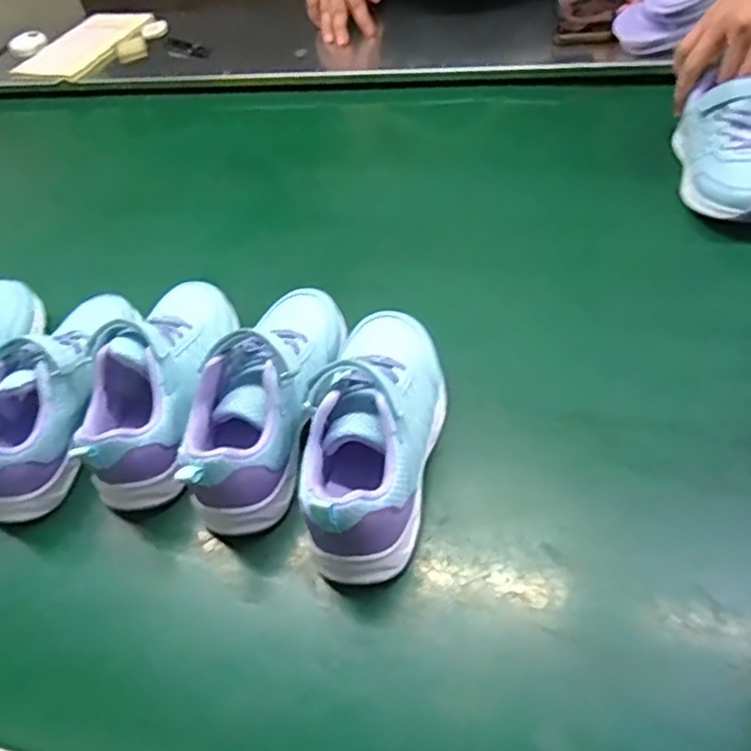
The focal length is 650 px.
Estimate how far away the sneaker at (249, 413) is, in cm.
47.2
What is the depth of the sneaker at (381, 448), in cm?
43.9
